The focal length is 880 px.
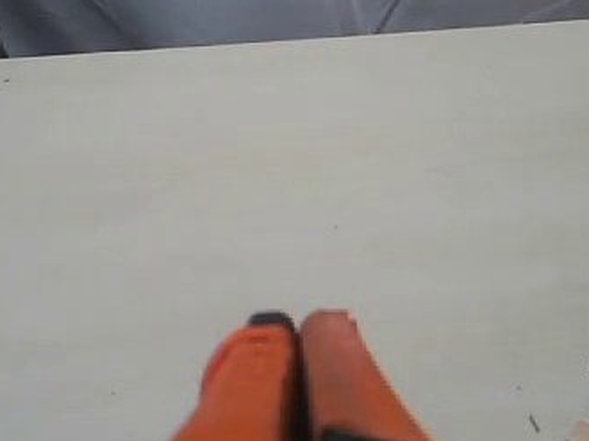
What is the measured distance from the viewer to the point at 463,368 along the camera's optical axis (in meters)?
0.39

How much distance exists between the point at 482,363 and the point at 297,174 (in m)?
0.18

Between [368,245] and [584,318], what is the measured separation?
113 mm

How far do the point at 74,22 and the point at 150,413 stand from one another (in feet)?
2.06

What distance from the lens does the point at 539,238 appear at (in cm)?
46.3

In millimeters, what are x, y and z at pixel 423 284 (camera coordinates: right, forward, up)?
(63, 436, -31)

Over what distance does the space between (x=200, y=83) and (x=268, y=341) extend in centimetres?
55.5

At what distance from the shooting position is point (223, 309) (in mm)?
428

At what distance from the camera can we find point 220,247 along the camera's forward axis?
18.56 inches

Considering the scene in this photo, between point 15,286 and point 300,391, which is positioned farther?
point 15,286

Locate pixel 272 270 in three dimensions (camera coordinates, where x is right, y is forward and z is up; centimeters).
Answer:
(-1.1, 45.1, -2.5)

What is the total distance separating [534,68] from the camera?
63.7cm

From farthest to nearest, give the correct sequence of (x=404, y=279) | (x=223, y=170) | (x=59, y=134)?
(x=59, y=134), (x=223, y=170), (x=404, y=279)

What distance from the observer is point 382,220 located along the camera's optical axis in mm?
484

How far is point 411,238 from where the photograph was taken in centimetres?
46.9

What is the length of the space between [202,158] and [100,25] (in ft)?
1.35

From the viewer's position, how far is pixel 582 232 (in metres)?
0.47

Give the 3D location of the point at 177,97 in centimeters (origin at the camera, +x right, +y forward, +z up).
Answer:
(-8.4, 62.7, 8.9)

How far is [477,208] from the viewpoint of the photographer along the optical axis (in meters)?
0.49

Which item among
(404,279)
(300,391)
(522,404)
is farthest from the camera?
(404,279)

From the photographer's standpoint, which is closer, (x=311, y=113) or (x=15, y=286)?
(x=15, y=286)

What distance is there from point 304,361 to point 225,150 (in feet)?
1.52

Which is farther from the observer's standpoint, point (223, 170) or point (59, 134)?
point (59, 134)
